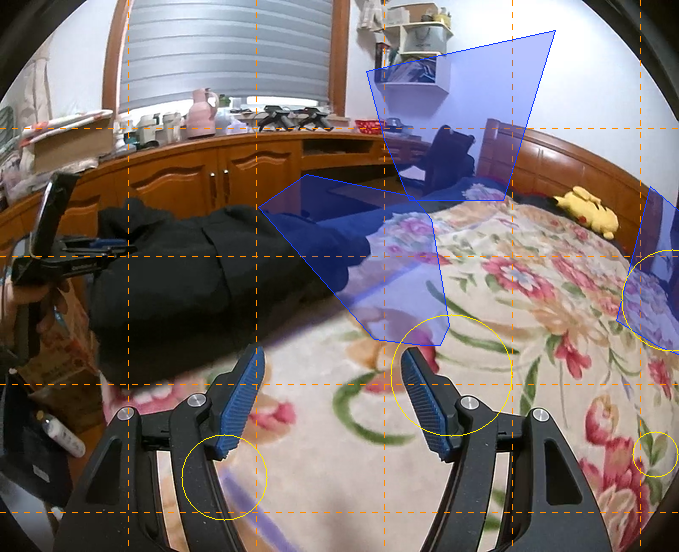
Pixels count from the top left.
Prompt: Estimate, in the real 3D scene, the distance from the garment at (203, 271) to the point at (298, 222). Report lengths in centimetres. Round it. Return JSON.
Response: {"result_cm": 15}

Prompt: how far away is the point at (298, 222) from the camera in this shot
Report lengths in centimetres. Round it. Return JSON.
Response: {"result_cm": 35}

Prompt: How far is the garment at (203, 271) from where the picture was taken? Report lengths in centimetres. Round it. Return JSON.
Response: {"result_cm": 25}

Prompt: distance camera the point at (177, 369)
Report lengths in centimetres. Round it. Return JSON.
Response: {"result_cm": 24}

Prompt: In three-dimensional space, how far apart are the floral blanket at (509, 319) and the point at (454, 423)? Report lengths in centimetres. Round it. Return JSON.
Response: {"result_cm": 41}

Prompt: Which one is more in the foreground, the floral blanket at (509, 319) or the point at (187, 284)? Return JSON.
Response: {"result": "point at (187, 284)"}

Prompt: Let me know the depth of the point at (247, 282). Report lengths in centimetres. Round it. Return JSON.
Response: {"result_cm": 27}

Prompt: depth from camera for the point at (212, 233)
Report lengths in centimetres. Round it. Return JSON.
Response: {"result_cm": 29}

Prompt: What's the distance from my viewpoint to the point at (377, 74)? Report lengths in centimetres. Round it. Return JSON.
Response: {"result_cm": 152}

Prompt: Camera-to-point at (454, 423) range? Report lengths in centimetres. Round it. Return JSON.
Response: {"result_cm": 7}

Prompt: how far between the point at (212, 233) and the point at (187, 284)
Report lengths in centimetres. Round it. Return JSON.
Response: {"result_cm": 8}

